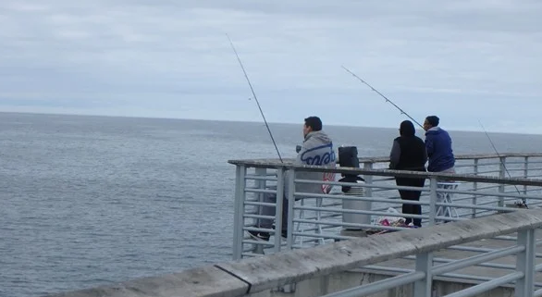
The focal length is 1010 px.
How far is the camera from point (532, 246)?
470 centimetres

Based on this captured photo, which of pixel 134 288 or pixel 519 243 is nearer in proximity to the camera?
pixel 134 288

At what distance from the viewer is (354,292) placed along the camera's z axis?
311cm

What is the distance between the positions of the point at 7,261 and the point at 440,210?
53.5ft

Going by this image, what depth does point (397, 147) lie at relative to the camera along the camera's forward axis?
11.5m

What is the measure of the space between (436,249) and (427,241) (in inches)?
2.7

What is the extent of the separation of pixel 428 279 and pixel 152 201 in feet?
138

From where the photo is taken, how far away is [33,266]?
26.0 meters

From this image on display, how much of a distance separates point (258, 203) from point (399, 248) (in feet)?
21.6

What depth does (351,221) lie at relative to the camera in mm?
11848

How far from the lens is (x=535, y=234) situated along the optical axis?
15.4 feet

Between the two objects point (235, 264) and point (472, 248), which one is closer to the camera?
point (235, 264)

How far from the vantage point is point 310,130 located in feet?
35.0

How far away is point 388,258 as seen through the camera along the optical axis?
3208mm

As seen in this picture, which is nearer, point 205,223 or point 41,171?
point 205,223

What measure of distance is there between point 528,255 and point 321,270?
84.7 inches

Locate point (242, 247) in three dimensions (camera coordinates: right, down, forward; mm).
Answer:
(-285, 1000, 10213)

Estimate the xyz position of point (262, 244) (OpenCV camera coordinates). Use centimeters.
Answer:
(-9, 97, 1020)

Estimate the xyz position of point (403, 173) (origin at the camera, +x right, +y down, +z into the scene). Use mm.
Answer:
(1183, 223, 8995)

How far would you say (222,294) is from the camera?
2.42m

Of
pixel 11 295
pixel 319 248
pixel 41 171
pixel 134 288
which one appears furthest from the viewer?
pixel 41 171

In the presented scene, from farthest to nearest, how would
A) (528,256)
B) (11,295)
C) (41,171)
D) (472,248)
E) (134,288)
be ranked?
(41,171), (11,295), (472,248), (528,256), (134,288)

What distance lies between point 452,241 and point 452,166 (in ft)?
29.6
